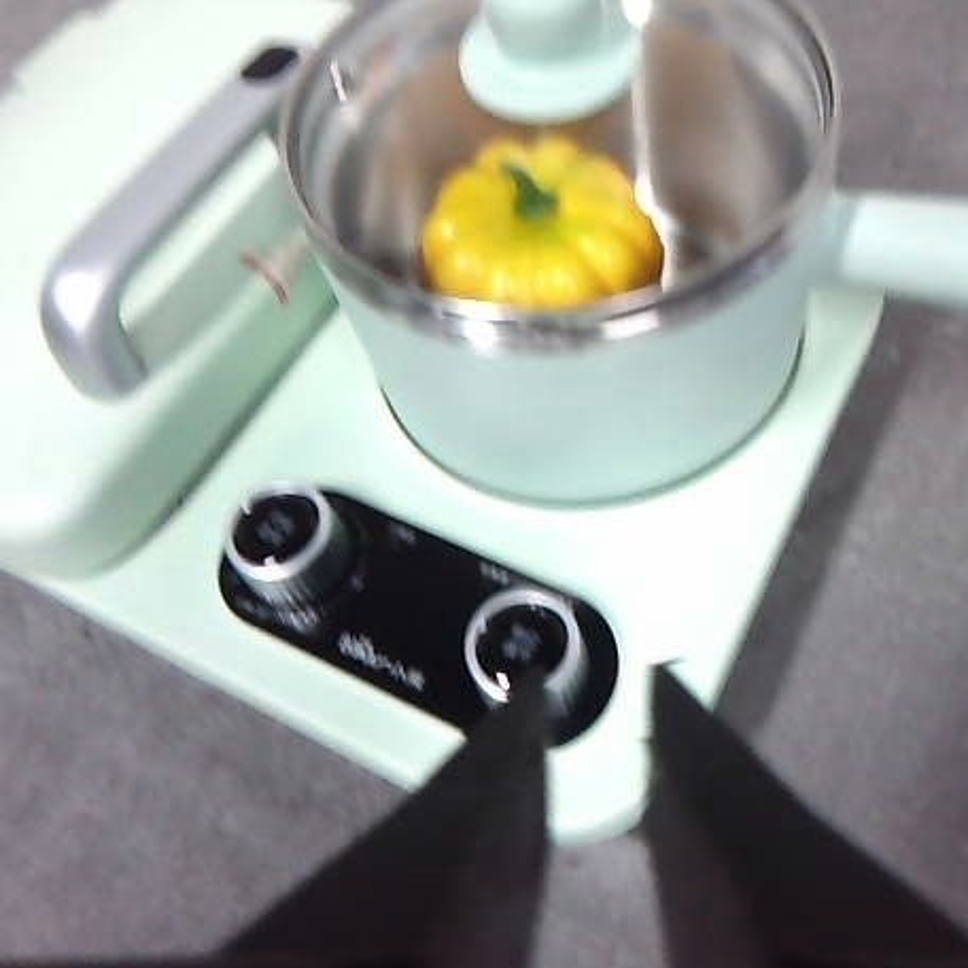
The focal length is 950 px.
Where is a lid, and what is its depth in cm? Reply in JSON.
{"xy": [716, 122], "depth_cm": 30.0}
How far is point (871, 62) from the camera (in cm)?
49.0
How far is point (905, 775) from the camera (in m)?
0.310
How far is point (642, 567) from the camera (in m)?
0.295
